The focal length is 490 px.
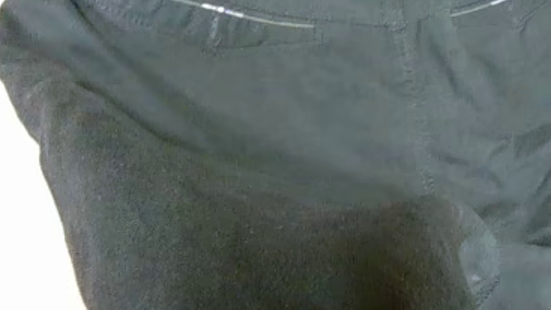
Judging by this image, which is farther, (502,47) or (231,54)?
(502,47)

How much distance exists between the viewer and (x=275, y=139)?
1.065ft

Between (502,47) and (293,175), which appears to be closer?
(293,175)

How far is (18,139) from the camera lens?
285mm

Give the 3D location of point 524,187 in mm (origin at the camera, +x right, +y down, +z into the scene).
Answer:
(209, 28, 382)

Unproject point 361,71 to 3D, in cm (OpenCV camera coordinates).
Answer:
(6.2, -6.0, 34.4)

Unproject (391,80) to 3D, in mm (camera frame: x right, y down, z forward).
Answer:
(86, -55, 351)

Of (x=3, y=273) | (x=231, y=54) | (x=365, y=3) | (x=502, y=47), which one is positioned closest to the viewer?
(x=3, y=273)

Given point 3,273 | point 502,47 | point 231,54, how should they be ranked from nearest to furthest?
1. point 3,273
2. point 231,54
3. point 502,47

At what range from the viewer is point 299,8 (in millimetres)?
333

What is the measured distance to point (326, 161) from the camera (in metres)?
0.334

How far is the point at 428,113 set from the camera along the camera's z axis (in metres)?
0.359

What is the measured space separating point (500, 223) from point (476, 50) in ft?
0.467

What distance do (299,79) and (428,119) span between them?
10.6cm

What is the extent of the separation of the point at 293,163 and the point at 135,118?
100mm

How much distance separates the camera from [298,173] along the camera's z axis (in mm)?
328

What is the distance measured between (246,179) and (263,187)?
0.012 metres

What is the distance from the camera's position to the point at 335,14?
13.41 inches

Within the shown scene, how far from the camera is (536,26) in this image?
39.5cm

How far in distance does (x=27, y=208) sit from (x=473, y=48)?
1.066 feet

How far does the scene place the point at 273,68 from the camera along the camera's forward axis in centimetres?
32.6

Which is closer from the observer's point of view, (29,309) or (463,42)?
(29,309)

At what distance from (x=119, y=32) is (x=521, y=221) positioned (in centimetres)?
33.0
